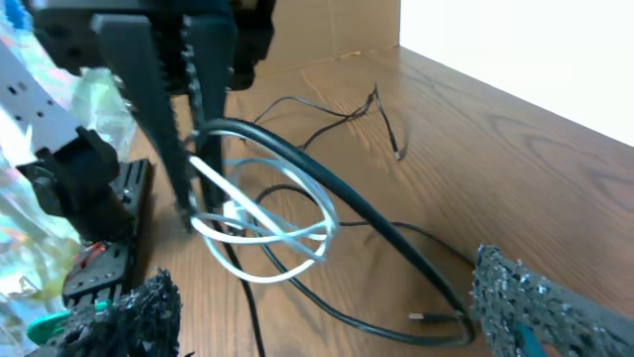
Input: What's the distance from my viewpoint to the cardboard-like panel located at (327, 29)?
Output: 0.932 m
Input: Please tell me the depth of point (201, 146) as seen from the camera.
Output: 0.133 m
Input: Can you tell how far point (203, 248) is from the camera?
Output: 0.431 m
Input: the depth at point (578, 106)?
Output: 0.533 m
